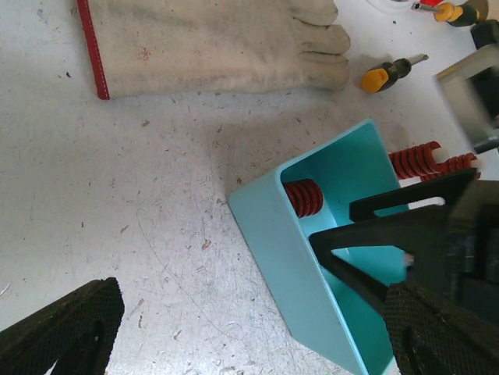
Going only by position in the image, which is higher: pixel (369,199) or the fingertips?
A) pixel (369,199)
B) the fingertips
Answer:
A
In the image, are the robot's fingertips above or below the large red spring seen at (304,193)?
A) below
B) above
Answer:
A
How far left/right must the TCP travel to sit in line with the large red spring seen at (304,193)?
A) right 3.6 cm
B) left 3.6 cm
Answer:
A
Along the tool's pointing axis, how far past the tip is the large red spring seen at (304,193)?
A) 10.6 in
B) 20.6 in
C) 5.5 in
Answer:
C
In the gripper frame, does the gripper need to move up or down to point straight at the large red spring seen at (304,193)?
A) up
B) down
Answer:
B
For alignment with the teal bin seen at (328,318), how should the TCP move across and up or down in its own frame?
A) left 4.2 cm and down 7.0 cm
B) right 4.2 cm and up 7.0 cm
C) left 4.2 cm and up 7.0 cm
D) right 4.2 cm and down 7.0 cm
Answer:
D
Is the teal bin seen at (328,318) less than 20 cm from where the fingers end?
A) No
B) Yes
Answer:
B
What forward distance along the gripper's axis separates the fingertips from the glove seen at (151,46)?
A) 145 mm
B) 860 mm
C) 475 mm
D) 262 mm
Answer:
A
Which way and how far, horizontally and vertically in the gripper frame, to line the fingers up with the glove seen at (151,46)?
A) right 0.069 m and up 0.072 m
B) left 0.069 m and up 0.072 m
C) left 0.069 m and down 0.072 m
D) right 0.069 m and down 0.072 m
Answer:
B
